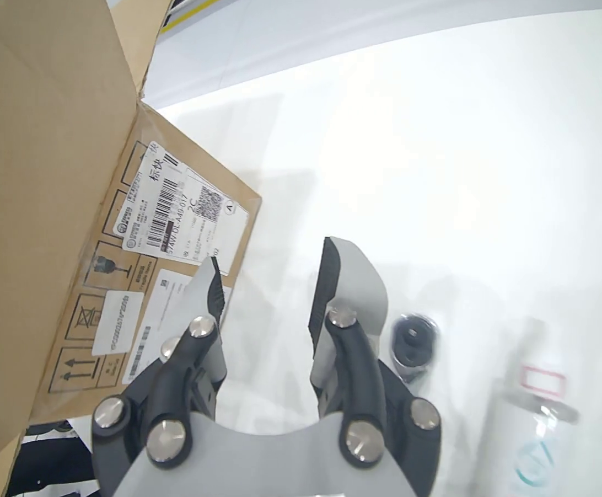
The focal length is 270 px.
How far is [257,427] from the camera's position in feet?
0.804

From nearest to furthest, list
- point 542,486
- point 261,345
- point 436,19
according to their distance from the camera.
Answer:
point 542,486 → point 261,345 → point 436,19

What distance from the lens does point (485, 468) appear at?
17.1cm

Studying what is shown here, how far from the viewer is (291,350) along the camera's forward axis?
0.248 metres

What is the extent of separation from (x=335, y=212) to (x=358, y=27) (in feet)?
4.415

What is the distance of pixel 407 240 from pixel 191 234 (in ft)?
0.607

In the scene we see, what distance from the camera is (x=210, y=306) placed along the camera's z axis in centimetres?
9.6

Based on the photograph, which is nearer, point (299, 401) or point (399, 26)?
point (299, 401)

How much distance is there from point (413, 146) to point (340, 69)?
0.136m

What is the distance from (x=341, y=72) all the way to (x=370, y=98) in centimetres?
5.6

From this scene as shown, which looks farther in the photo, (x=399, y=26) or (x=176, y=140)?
(x=399, y=26)

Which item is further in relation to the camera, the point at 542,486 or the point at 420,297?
the point at 420,297

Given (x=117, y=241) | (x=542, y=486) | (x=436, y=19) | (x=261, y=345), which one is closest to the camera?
(x=542, y=486)

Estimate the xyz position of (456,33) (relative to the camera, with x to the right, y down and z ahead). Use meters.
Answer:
(0.147, -0.202, 0.240)

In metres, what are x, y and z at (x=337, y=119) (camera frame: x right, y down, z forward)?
(0.038, -0.137, 0.281)

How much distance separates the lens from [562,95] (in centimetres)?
19.3

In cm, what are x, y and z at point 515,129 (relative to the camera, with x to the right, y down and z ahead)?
(16.5, -9.1, 20.3)

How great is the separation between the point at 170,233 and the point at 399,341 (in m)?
0.195

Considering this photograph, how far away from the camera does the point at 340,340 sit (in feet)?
0.259

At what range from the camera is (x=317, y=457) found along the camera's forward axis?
0.190ft

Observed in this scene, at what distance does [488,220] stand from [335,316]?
0.177m

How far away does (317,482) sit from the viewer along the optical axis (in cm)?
5.5

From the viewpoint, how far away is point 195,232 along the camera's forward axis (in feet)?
0.774
